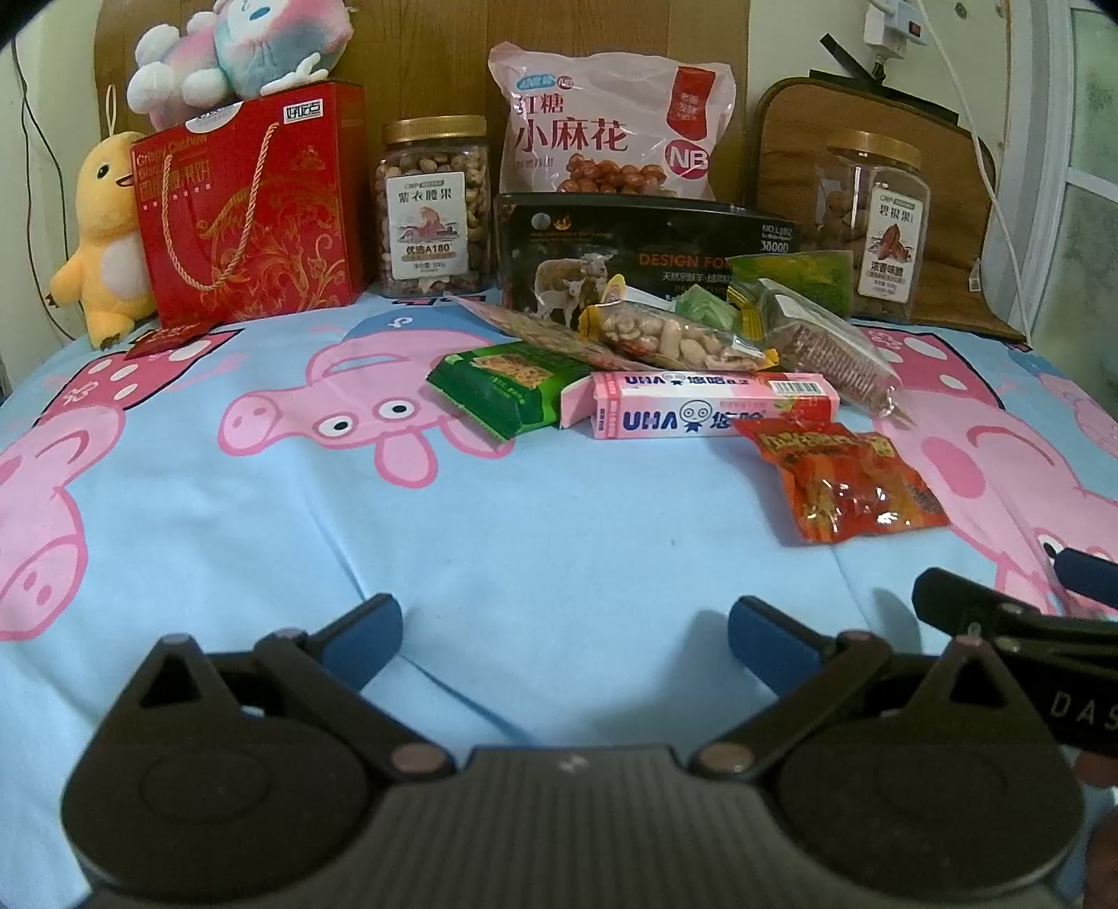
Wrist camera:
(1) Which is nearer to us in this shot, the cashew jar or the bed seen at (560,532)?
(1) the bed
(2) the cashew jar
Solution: (1) the bed
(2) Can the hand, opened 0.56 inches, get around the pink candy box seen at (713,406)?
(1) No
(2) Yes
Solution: (1) No
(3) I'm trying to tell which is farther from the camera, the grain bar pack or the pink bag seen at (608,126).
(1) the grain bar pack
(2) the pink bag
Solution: (2) the pink bag
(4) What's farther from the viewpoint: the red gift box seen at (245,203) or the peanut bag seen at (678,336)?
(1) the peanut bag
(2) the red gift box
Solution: (2) the red gift box
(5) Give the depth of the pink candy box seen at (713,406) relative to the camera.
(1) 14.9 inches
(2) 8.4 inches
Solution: (2) 8.4 inches
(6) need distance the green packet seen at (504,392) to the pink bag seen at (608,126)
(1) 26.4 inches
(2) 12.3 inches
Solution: (2) 12.3 inches
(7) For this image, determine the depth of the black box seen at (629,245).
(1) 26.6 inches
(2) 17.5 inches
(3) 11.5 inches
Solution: (3) 11.5 inches
